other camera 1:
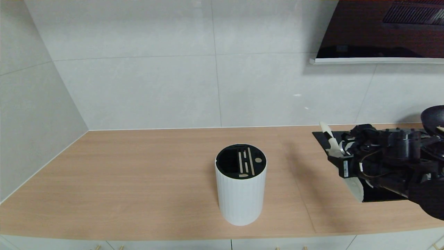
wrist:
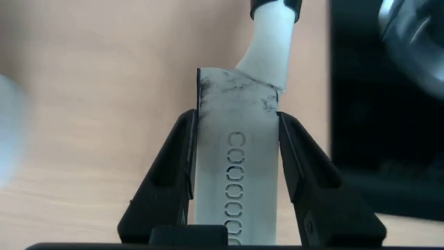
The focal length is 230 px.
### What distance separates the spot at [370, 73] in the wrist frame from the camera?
The camera is 305 millimeters from the spot at [370, 73] in the wrist frame.

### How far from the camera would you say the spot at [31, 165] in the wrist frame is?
The depth is 266 millimeters.

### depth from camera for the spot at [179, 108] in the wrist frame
Somewhere near 294 millimeters.

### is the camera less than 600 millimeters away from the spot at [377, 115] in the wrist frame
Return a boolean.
True

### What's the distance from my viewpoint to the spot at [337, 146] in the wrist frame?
282 millimeters, roughly.

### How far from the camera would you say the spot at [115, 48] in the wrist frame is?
It's roughly 325 millimeters from the lens.

